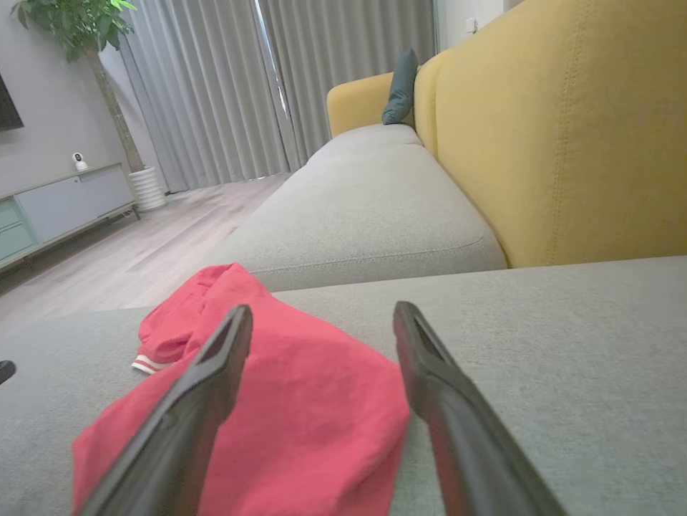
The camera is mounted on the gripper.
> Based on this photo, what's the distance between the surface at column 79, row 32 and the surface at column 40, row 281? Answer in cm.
about 204.7 centimetres
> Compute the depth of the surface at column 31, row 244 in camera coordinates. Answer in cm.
about 198.3 centimetres
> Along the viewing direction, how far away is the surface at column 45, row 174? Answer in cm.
about 245.8 centimetres
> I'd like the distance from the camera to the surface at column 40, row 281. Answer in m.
about 1.888 metres
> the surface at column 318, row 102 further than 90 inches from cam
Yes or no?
yes
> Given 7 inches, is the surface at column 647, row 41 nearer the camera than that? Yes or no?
no
